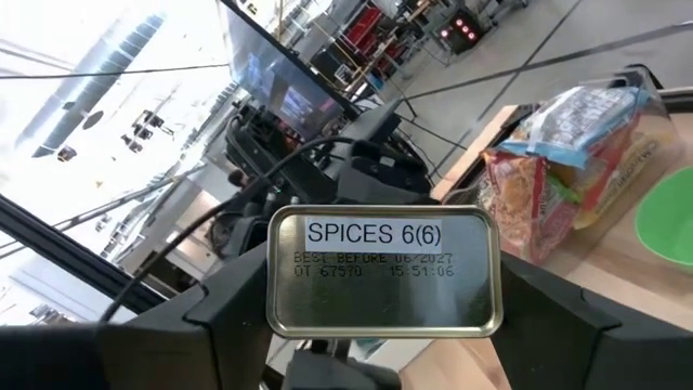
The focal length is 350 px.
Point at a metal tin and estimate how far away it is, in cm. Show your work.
Position in the image: (386, 270)
Edges: (269, 271), (499, 271)
Span in pixels = 499 - 269 = 230 px
Real span ≈ 5.7 cm
Distance from the camera = focal length × real span / span in pixels = 350 × 5.7 / 230 = 8.7 cm
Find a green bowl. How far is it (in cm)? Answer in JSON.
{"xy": [665, 210], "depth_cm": 33.8}
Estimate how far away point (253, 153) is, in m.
0.444
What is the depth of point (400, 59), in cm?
548.8
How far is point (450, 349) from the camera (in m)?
0.477
